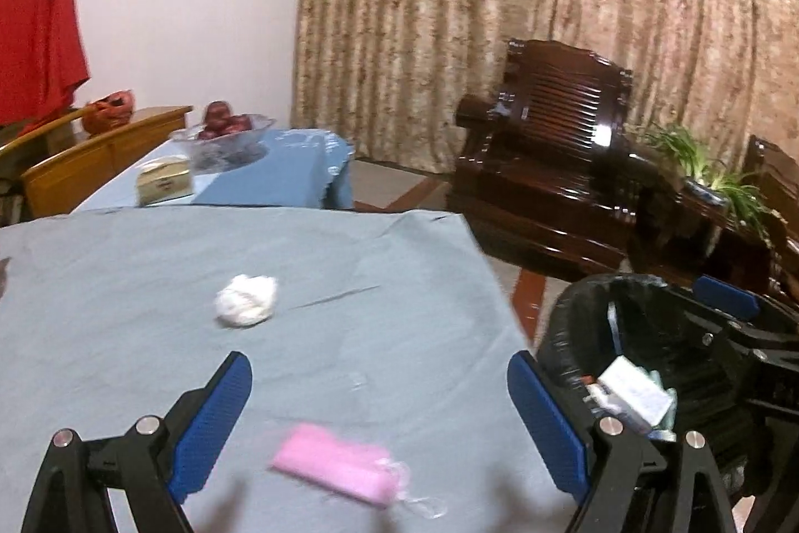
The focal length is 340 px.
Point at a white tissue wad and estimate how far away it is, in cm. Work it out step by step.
Position in the image: (246, 300)
Endpoints: (243, 326), (247, 276)
Span in the image = sqrt((247 - 243)^2 + (326 - 276)^2) = 50 px
Real span ≈ 4.8 cm
Distance = focal length * real span / span in the image = 340 * 4.8 / 50 = 32.6 cm
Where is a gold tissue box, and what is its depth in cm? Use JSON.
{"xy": [165, 177], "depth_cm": 53.8}
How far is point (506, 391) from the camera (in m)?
0.260
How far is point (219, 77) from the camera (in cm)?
167.3
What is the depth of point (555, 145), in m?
1.517
